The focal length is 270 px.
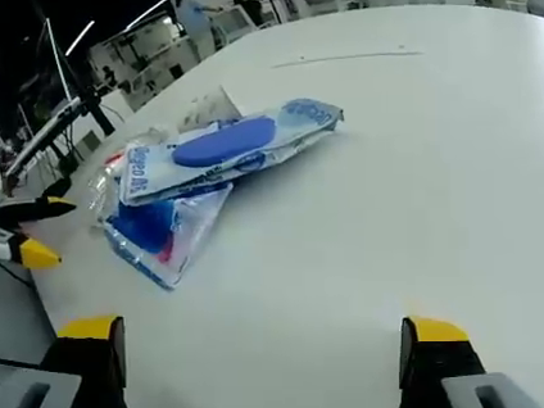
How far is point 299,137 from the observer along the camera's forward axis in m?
0.232

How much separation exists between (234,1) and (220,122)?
3230 millimetres

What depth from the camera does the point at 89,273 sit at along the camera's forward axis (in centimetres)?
24.7

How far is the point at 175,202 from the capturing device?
190 mm

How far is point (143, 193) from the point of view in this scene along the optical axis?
7.91 inches

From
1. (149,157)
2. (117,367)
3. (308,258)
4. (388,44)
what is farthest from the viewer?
(388,44)

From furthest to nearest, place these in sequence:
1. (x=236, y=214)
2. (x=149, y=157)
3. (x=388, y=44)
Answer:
(x=388, y=44), (x=149, y=157), (x=236, y=214)

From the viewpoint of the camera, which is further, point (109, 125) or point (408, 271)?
point (109, 125)

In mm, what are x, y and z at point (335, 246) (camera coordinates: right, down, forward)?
(42, 28, 173)

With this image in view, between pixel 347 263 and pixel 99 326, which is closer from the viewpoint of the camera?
pixel 99 326

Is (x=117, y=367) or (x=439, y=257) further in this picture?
(x=439, y=257)

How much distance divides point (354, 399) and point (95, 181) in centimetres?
33.7

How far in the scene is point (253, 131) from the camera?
25.5 cm

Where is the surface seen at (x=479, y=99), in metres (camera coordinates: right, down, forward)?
(0.233, -0.114, 0.219)

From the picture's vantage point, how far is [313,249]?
0.178 metres

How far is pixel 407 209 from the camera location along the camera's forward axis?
17.1cm

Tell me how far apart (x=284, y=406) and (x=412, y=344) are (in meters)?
0.079

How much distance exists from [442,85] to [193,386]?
383mm

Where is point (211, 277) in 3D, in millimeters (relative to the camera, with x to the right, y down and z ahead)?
(-44, 55, 191)

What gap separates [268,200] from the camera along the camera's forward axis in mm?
227

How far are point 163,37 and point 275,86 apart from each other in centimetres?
514.7

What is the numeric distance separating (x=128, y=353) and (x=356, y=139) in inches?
10.62

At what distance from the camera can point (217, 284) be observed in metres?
0.185
